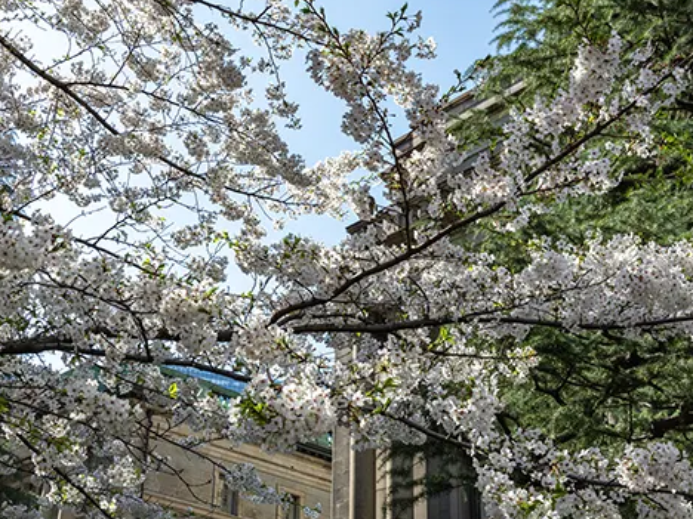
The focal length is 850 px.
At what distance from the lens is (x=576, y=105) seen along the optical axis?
4.42 metres

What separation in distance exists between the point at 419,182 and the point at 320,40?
1.03m

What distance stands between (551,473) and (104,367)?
266 cm

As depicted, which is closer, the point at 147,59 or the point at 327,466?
the point at 147,59

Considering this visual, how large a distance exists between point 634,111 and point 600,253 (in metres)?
1.60

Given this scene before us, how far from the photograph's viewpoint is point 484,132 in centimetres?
1027

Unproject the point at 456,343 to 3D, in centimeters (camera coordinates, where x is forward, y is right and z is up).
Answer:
(553, 71, -55)

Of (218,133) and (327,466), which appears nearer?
(218,133)

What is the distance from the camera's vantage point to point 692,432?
8221 millimetres

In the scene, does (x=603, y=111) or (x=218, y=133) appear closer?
(x=603, y=111)

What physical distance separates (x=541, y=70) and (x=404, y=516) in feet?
28.0

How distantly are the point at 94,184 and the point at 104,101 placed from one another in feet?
2.50

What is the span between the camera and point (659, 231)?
8.24m

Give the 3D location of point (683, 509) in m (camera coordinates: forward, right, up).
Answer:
(4.78, 1.86, -1.39)

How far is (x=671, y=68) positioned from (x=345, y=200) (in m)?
3.21

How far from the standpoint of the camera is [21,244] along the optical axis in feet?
11.9

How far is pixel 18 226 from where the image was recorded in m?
3.72

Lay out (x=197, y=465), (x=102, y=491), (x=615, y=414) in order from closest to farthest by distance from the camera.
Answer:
(x=102, y=491) < (x=615, y=414) < (x=197, y=465)

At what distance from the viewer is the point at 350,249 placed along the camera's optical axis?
5.82 metres

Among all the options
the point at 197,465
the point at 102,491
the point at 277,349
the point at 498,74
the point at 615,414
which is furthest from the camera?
the point at 197,465

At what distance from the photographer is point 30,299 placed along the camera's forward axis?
5.40 metres

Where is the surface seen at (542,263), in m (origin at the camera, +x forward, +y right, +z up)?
(5.63, 1.29, -0.03)

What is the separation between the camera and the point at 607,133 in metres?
4.46
